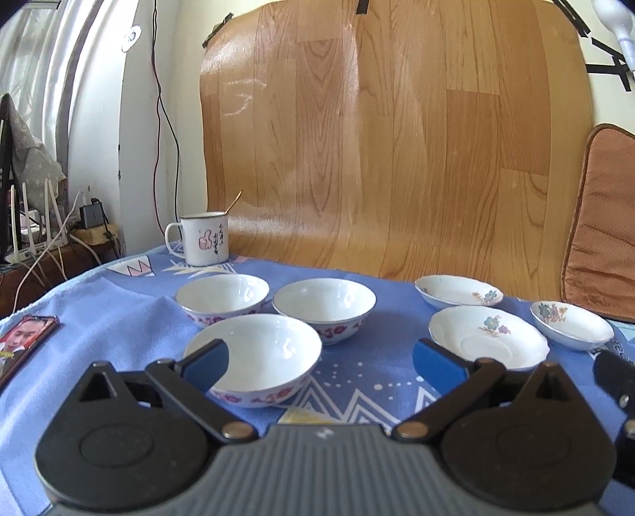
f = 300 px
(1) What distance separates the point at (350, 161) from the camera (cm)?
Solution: Roughly 47.8 cm.
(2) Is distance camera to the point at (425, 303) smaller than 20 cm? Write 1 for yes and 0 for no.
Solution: 0
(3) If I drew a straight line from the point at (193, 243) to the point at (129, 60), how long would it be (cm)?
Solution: 50.3 cm or so.
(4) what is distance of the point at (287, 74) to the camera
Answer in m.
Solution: About 0.456 m.
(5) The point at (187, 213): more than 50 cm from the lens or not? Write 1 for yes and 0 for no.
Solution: 1
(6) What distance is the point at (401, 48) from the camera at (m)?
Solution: Estimated at 0.374 m.
